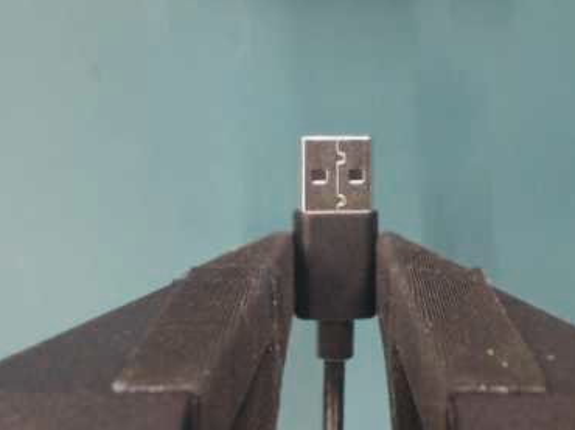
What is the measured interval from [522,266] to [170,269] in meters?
0.07

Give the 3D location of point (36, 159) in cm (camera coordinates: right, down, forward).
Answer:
(-4.7, -1.1, 19.4)

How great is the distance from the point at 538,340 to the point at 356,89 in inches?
4.10

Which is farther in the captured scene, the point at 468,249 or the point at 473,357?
the point at 468,249

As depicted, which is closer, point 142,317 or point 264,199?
point 142,317

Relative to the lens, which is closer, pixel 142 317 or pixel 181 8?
pixel 142 317

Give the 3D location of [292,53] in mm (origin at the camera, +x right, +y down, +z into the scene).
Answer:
(1, -31, 194)

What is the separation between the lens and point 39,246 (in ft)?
0.64

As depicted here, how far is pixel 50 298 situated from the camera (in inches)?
7.76

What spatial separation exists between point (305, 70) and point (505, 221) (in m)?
0.05

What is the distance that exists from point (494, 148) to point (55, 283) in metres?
0.09

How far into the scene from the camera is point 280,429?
0.20 metres

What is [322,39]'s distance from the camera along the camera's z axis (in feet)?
0.64

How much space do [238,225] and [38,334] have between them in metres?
0.04

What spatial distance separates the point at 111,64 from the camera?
0.19 meters

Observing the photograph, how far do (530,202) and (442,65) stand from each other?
0.106 ft

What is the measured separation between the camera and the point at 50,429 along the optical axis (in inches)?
3.14

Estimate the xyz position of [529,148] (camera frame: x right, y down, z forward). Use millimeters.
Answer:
(48, -13, 198)

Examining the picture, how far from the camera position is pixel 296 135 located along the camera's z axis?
0.641 feet

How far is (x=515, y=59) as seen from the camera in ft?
0.64

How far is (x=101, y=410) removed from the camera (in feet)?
0.27
